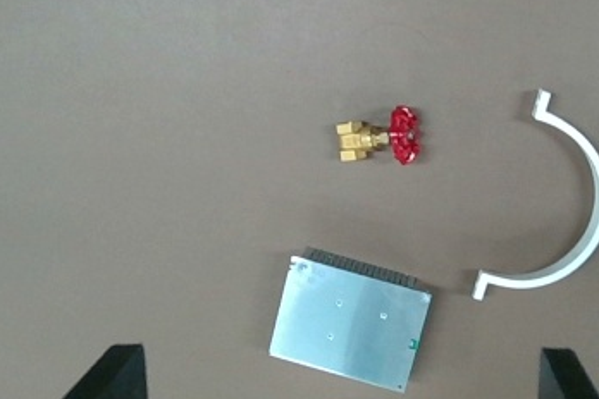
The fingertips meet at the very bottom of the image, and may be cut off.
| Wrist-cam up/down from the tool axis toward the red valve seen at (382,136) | Up. |
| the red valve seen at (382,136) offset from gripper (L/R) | 0.3 inches to the right. |
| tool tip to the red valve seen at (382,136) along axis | 17.3 inches. |
